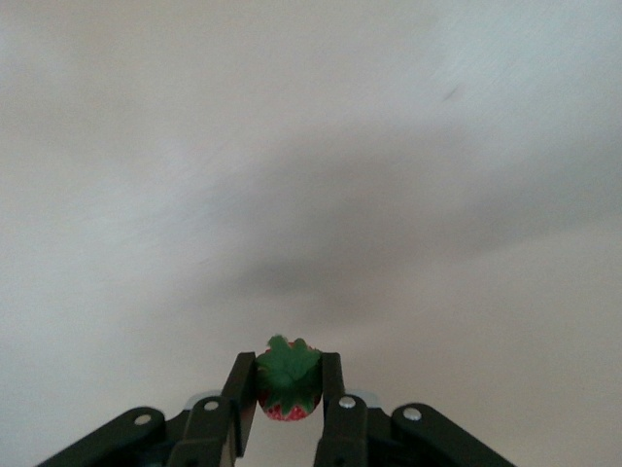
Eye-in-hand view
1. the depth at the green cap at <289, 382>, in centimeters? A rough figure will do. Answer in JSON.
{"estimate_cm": 14}
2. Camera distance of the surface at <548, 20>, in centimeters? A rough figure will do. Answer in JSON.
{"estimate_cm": 21}
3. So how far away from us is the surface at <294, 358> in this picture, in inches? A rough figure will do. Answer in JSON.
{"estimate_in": 6}
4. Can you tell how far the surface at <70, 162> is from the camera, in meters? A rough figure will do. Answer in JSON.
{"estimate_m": 0.32}
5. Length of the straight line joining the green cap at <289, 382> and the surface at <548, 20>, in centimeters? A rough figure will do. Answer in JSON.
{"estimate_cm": 24}
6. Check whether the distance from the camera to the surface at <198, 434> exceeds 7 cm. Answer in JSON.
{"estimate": true}
